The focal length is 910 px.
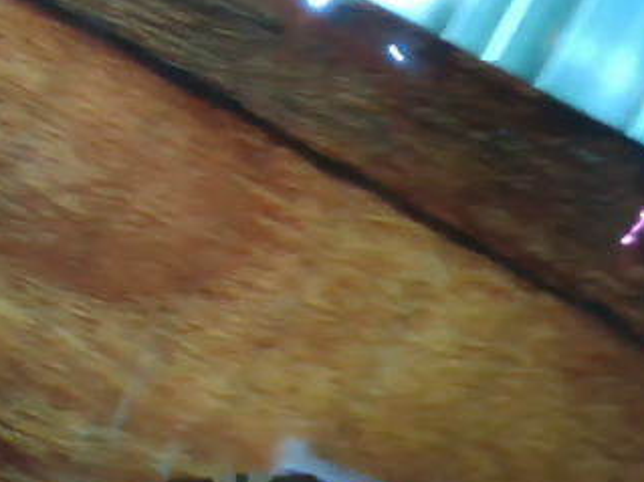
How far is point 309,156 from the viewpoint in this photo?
350mm

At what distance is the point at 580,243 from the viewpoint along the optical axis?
356 mm

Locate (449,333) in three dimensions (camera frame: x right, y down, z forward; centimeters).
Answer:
(4.8, 3.5, 35.3)

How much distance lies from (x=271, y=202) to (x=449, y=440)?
11.3 centimetres

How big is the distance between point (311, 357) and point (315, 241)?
45 mm

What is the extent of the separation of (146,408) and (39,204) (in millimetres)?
88

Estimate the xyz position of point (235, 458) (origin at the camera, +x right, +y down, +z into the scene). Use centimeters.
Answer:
(-3.3, 8.4, 34.8)

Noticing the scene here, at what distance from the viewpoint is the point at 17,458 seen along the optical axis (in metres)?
0.34

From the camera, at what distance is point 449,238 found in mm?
353

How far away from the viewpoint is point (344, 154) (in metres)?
0.35

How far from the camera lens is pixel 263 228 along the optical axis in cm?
34.9

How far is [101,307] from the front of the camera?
345 mm

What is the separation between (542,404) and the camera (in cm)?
35.5

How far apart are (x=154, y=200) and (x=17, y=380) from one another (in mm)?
87

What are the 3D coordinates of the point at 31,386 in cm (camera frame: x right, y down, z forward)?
(-11.1, 5.6, 34.3)

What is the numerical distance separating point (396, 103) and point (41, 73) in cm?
13.7

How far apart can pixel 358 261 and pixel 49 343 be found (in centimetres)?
12.3

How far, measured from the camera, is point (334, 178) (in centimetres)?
35.0
